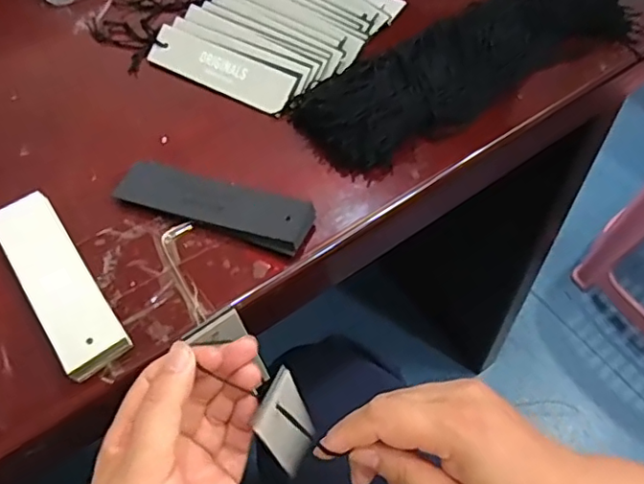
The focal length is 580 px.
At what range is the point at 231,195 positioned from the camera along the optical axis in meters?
0.370

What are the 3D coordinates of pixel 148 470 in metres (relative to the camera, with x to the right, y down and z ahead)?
(-0.071, 0.093, 0.248)

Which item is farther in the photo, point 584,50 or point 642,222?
point 642,222

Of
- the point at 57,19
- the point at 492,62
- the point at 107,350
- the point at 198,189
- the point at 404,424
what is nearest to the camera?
the point at 404,424

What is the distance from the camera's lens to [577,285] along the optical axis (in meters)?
1.128

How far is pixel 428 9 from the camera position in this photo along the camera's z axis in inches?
24.41

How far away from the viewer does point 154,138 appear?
0.413m

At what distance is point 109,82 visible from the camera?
1.469 ft

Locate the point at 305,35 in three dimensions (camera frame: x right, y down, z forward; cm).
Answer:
(-1.3, -16.1, 44.2)

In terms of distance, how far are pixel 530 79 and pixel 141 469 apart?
370 millimetres

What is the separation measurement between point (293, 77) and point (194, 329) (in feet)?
0.656

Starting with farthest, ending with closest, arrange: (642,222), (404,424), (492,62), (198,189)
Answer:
(642,222) → (492,62) → (198,189) → (404,424)

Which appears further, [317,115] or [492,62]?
[492,62]

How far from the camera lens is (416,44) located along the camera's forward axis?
1.401 ft

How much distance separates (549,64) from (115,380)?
38.1cm

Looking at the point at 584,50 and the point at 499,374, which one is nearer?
the point at 584,50

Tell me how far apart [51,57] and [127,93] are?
87mm

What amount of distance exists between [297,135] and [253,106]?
4.0cm

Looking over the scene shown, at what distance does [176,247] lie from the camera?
362 mm

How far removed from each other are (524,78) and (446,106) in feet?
0.256

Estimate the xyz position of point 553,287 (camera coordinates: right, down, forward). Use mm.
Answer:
(462, 89, 1136)

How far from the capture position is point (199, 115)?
1.395ft

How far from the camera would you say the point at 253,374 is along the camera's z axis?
284mm
